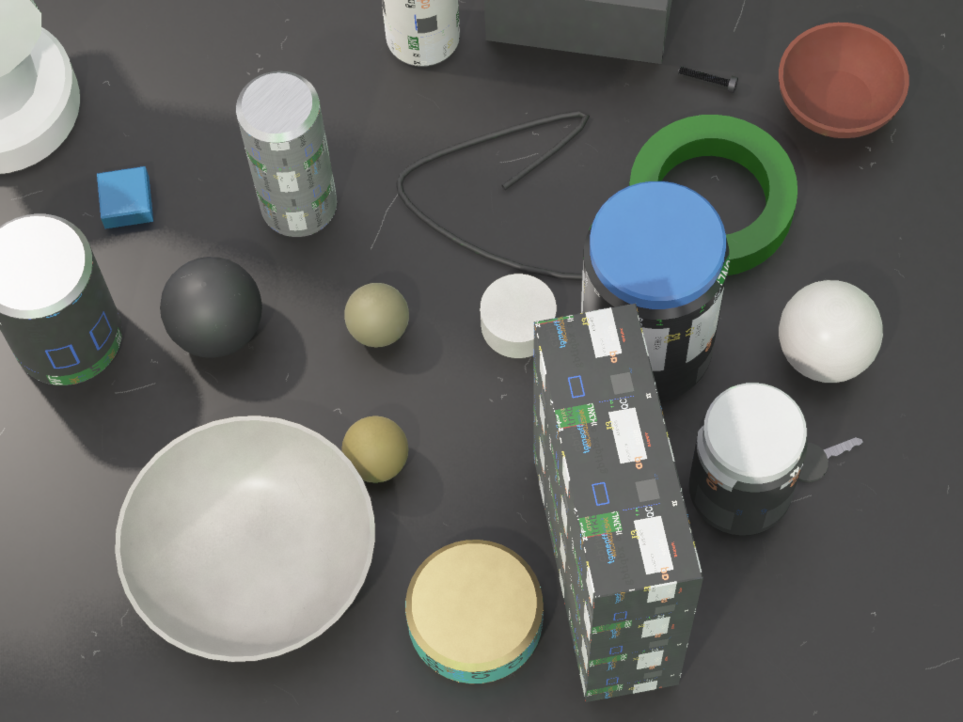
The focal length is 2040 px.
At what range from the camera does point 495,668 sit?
124.4cm

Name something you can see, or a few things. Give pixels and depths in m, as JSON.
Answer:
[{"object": "ball", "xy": [211, 306], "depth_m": 1.314}, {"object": "block", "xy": [124, 197], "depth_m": 1.402}]

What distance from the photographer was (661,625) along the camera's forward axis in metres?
1.14

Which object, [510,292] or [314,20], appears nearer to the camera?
[510,292]

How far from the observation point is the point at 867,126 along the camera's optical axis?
1.39 m

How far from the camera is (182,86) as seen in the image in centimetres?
145.8

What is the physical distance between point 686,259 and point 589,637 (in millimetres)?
235

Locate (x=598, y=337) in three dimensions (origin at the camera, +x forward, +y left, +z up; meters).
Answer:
(1.139, -0.065, 0.013)

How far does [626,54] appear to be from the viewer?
57.16 inches

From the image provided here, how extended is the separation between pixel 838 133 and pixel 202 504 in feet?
1.63

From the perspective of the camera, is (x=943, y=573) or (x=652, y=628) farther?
(x=943, y=573)

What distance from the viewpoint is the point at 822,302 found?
1303mm

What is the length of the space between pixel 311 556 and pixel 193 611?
0.08 meters

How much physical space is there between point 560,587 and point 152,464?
0.883 ft

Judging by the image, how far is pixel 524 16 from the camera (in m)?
1.43

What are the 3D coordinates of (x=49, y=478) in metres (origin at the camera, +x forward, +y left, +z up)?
(1.335, 0.282, -0.077)

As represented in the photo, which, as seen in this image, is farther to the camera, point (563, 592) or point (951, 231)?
point (951, 231)

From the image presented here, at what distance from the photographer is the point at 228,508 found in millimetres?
1319
